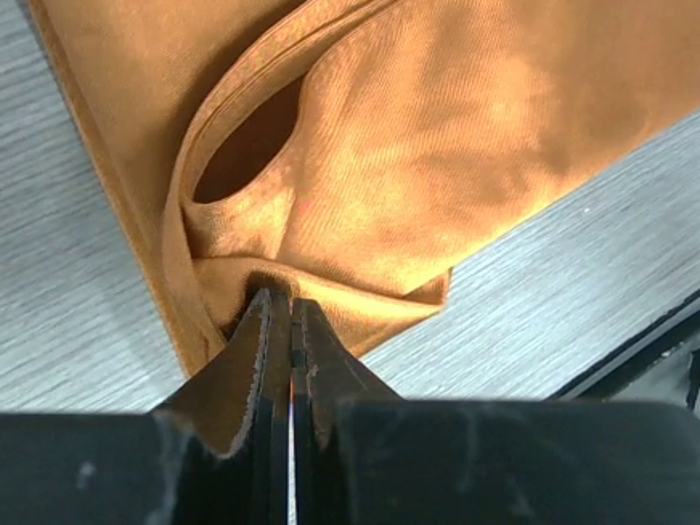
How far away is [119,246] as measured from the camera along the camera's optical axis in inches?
5.97

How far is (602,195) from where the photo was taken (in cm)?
26.4

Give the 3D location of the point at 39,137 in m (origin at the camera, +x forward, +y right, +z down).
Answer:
(0.128, -0.066, -0.027)

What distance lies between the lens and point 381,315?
0.603ft

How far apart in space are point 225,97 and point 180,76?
11mm

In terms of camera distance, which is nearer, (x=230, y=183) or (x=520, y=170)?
(x=230, y=183)

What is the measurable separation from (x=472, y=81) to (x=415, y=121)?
0.022 metres

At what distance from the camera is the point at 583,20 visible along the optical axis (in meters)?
0.195

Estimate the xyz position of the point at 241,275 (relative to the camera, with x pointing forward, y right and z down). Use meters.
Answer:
(0.148, -0.026, 0.003)

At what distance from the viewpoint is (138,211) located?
145 millimetres

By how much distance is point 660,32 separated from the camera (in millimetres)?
216

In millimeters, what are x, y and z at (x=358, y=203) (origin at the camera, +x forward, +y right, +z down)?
(172, 2, -16)

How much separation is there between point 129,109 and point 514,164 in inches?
4.78

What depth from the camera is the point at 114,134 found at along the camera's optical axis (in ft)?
0.435

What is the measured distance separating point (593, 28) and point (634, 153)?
80 mm

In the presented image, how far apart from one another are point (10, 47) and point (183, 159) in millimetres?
41

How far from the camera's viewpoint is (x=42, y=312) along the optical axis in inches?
5.85

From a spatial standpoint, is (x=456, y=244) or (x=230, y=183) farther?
(x=456, y=244)

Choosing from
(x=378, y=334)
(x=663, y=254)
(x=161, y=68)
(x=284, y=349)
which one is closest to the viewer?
(x=284, y=349)

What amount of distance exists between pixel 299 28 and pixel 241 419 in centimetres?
9.8

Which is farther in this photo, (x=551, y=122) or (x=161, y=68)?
(x=551, y=122)

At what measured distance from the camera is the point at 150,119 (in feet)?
0.437

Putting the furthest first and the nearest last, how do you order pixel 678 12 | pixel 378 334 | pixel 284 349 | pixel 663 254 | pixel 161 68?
pixel 663 254 → pixel 678 12 → pixel 378 334 → pixel 161 68 → pixel 284 349
